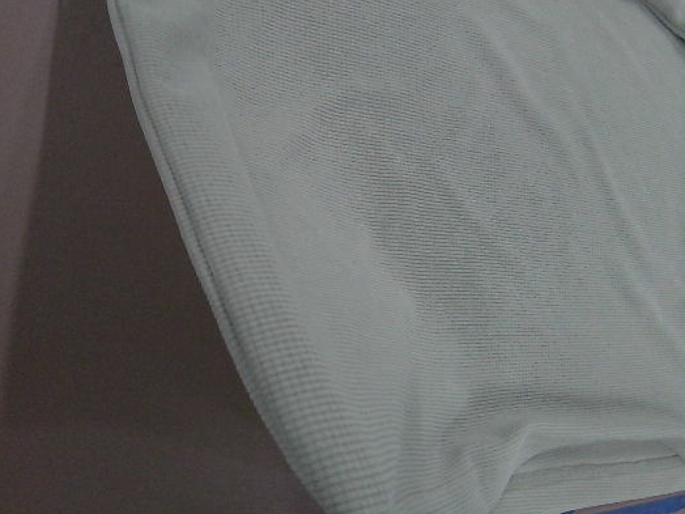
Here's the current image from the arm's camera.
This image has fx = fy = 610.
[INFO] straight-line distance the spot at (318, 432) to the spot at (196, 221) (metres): 0.069
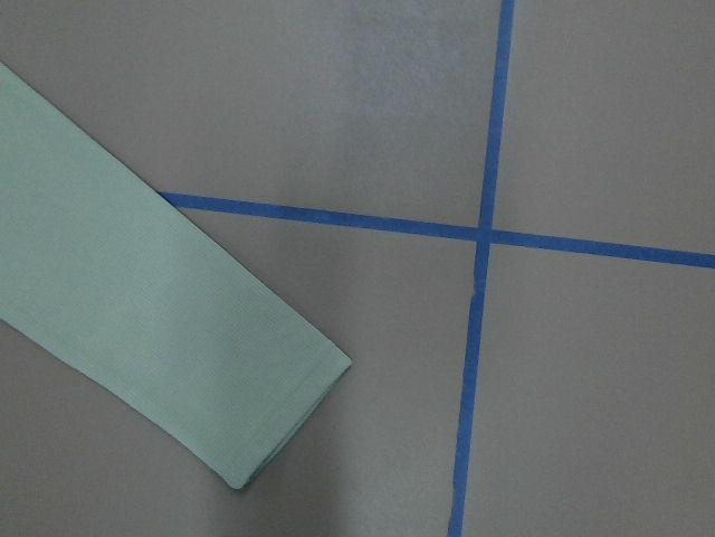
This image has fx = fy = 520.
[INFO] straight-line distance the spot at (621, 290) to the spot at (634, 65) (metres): 0.168
